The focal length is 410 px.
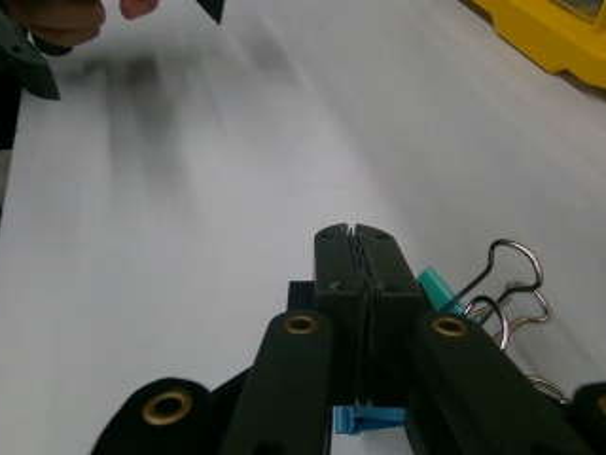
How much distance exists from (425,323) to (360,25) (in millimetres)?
266

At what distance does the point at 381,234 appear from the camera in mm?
119

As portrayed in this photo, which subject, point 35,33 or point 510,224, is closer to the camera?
point 510,224

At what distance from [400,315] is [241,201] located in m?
0.140

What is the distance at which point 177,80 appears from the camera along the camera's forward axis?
0.284 meters

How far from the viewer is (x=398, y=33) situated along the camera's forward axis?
273 millimetres

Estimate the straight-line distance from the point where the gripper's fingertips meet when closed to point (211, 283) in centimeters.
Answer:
8.7

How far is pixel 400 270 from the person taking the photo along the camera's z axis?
89mm

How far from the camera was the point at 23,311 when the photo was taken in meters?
0.190

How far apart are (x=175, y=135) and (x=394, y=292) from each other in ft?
0.670

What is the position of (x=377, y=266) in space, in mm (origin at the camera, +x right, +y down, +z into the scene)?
(17, 9, 91)

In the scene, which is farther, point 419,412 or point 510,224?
point 510,224

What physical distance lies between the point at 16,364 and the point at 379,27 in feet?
0.925

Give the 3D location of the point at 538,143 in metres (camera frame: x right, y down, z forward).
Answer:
(0.113, -0.041, 0.195)

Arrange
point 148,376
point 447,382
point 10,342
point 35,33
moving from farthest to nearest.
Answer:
point 35,33 > point 10,342 > point 148,376 > point 447,382

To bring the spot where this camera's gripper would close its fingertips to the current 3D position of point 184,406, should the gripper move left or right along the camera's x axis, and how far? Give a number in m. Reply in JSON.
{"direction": "left", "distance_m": 0.027}

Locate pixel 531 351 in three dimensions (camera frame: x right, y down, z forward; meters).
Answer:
(0.079, 0.043, 0.140)

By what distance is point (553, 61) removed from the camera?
21.5 cm

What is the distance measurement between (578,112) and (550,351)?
0.426 ft

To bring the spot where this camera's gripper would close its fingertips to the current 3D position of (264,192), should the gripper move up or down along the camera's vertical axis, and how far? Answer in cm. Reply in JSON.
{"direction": "up", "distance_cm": 2.4}

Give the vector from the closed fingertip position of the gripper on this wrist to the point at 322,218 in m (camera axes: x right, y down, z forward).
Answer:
(-0.001, -0.010, 0.078)

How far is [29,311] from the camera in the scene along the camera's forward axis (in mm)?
189

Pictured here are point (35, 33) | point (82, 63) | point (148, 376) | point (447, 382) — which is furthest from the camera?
point (82, 63)

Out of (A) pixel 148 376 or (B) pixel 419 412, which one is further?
(A) pixel 148 376

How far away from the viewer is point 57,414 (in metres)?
0.158

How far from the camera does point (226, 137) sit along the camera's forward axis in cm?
23.8

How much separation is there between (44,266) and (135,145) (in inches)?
3.41
